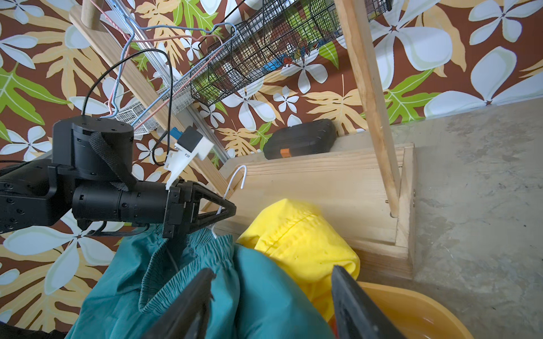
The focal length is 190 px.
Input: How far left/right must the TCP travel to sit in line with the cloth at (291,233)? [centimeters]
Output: I'd say 2.4 centimeters right.
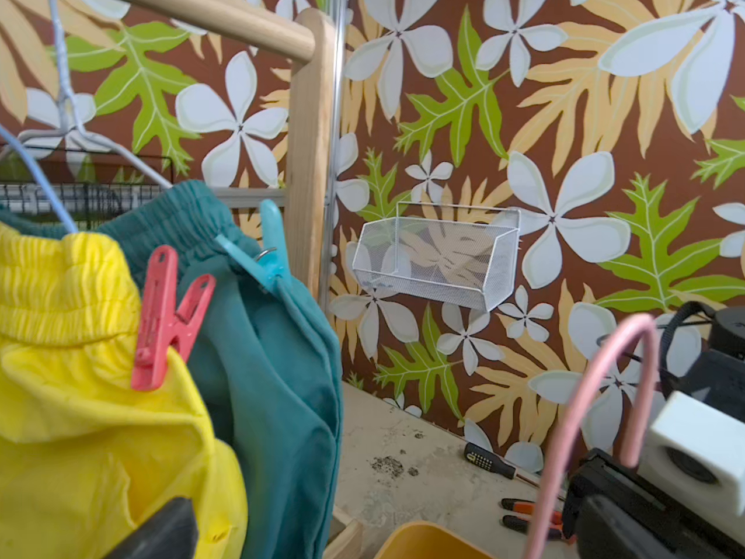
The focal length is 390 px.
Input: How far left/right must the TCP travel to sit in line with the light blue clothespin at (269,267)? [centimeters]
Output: I'd say 6.1 centimeters left.
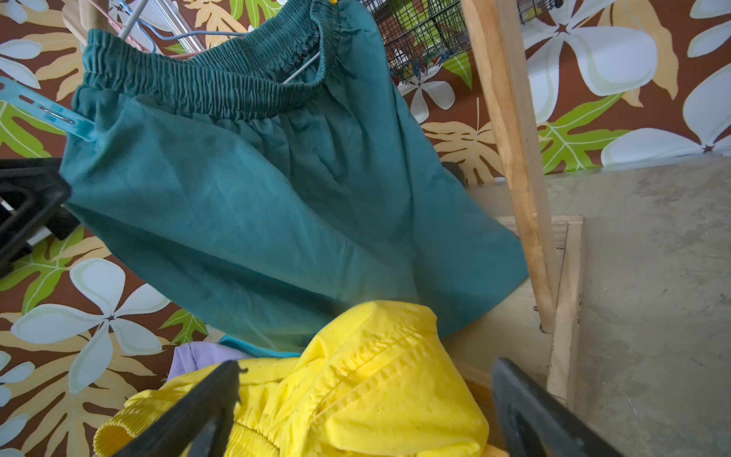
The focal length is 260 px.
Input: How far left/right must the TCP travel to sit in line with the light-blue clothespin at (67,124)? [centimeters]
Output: I'd say 19.8 centimeters left.
